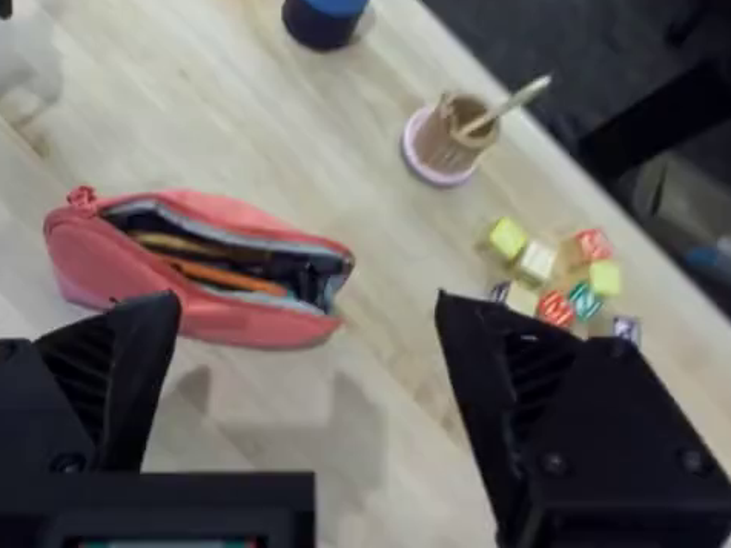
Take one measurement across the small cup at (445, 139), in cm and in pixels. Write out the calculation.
Real size: about 8.3 cm
Opposite edges: (421, 175), (475, 96)
Apparent size = sqrt((475 - 421)^2 + (175 - 96)^2) = 96 px
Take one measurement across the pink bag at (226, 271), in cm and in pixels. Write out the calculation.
Real size: about 21.4 cm
Opposite edges: (45, 226), (331, 297)
Apparent size = sqrt((331 - 45)^2 + (297 - 226)^2) = 295 px
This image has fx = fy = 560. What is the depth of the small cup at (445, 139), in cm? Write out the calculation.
Depth = focal length * real size / apparent size = 560 * 8.3 / 96 = 48.4 cm
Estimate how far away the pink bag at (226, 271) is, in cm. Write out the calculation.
Depth = focal length * real size / apparent size = 560 * 21.4 / 295 = 40.6 cm
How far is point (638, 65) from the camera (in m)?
1.886
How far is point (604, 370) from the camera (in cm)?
13.3
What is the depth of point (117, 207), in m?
0.372
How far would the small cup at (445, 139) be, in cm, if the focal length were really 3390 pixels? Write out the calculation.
Depth = focal length * real size / apparent size = 3390 * 8.3 / 96 = 293.1 cm
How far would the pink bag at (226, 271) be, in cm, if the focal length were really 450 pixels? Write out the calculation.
Depth = focal length * real size / apparent size = 450 * 21.4 / 295 = 32.6 cm
